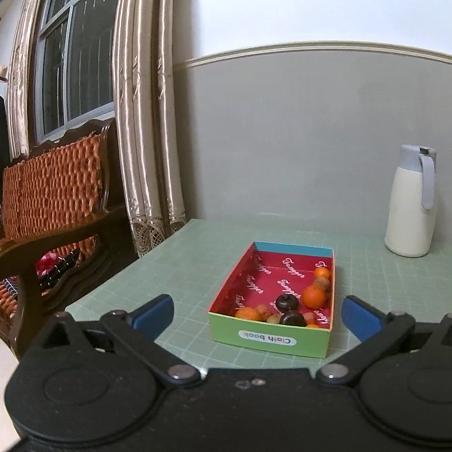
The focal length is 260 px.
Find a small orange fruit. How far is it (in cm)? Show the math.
Location: (245, 311)
Endpoints: (236, 312), (259, 314)
Size in the image = sqrt((259 - 236)^2 + (314 - 312)^2) = 23 px
Real size ≈ 3.3 cm
Depth = focal length * real size / size in the image = 260 * 3.3 / 23 = 37.3 cm
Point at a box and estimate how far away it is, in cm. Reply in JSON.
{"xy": [270, 270], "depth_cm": 52.9}
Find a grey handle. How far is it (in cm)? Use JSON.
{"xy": [428, 170], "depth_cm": 44.2}
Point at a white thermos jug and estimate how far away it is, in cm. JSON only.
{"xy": [411, 222], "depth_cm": 52.1}
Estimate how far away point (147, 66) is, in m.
0.612
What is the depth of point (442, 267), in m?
0.501
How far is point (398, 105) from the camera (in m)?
0.558
